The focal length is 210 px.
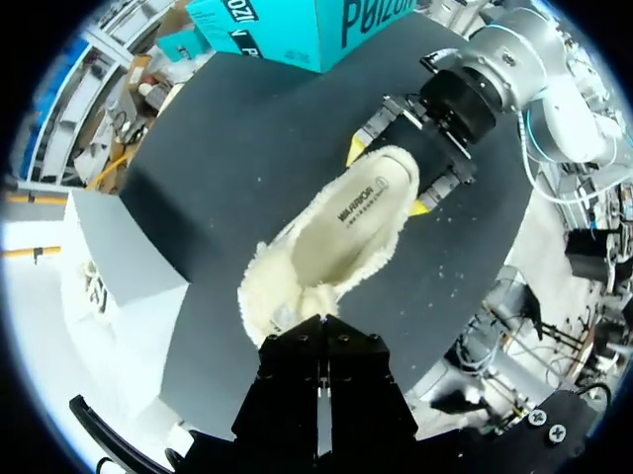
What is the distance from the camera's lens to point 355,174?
22.2 cm

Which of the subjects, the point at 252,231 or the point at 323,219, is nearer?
the point at 323,219

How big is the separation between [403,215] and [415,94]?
218 millimetres

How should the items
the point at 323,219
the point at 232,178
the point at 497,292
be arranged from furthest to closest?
1. the point at 497,292
2. the point at 232,178
3. the point at 323,219

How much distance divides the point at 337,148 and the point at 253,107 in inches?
5.86

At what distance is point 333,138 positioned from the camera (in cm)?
25.3

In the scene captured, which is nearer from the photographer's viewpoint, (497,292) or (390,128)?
(390,128)

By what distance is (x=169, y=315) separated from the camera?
0.838 feet

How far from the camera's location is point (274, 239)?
0.856 ft

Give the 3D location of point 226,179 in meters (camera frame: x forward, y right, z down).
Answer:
(0.262, -0.135, -0.089)

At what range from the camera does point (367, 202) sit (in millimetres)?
231

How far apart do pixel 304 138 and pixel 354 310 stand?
0.777 feet

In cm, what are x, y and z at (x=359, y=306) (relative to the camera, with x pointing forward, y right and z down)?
(25.9, 4.8, 8.3)

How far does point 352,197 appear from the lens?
0.758 feet

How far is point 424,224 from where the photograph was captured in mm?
252

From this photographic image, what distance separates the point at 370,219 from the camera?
0.765 ft

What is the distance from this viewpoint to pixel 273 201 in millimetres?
260

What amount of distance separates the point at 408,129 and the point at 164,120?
17.01 inches

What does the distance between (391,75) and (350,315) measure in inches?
14.69

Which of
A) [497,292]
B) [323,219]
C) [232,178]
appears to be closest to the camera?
[323,219]

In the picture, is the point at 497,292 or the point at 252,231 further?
the point at 497,292

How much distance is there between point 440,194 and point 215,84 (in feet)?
1.313

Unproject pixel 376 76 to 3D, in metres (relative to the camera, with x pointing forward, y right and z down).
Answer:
(0.245, 0.085, -0.263)
